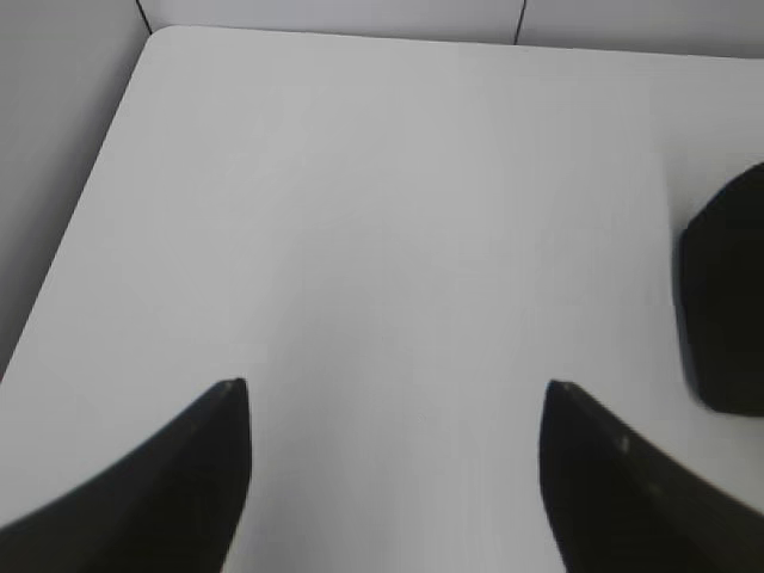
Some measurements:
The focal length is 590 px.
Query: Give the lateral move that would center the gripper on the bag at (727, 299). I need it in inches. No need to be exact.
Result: About 8 inches to the right, I think.
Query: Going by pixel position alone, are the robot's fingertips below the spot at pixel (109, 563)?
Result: No.
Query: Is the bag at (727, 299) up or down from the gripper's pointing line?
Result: Move down.
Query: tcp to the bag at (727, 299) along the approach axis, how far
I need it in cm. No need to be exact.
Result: 24 centimeters or so.
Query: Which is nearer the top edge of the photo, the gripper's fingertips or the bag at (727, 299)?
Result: The bag at (727, 299) is nearer the top of the photo than the gripper's fingertips.
